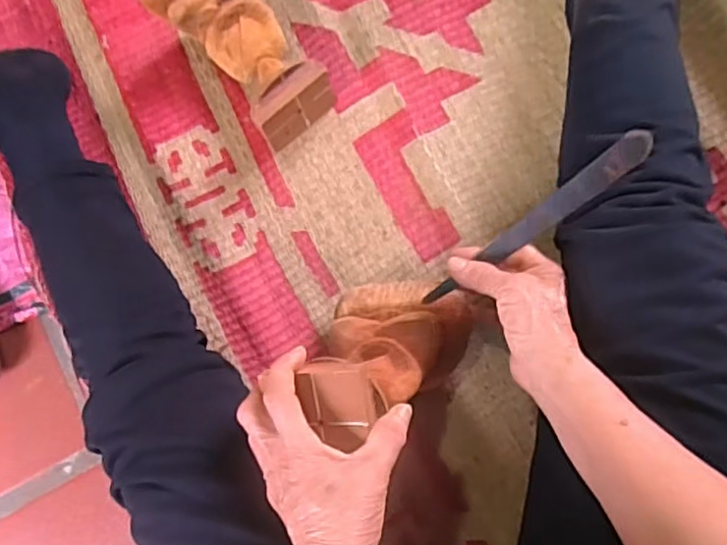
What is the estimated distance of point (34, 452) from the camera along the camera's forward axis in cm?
61.7

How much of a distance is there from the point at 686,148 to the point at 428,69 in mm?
251

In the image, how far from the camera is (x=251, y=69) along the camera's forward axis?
23.96 inches

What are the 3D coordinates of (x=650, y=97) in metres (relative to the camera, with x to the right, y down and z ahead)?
(0.224, -0.136, 0.531)

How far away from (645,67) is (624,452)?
315mm

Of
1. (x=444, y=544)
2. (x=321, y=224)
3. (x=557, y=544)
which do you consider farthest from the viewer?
(x=321, y=224)

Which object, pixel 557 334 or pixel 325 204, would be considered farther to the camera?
pixel 325 204

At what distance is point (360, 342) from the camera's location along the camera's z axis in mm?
537

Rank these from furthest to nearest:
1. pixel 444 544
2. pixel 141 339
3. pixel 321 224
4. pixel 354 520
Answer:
pixel 321 224
pixel 444 544
pixel 141 339
pixel 354 520

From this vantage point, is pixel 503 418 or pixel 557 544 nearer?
pixel 557 544

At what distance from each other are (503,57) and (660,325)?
31.8 cm

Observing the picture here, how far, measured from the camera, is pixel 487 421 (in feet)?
1.920

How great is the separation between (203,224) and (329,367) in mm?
258

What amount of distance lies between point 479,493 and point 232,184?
0.372 meters

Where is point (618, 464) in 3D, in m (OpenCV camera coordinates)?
(0.149, 0.114, 0.386)

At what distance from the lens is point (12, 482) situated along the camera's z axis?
61.5 centimetres

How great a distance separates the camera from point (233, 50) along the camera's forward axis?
610 mm

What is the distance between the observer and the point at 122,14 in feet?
2.168

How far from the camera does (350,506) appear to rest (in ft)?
1.299

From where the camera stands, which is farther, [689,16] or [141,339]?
[689,16]

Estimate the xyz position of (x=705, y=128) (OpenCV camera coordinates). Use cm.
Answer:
(30.3, -12.7, 60.2)

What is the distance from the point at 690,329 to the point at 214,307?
0.402 m

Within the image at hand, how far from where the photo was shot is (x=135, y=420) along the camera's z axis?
459mm
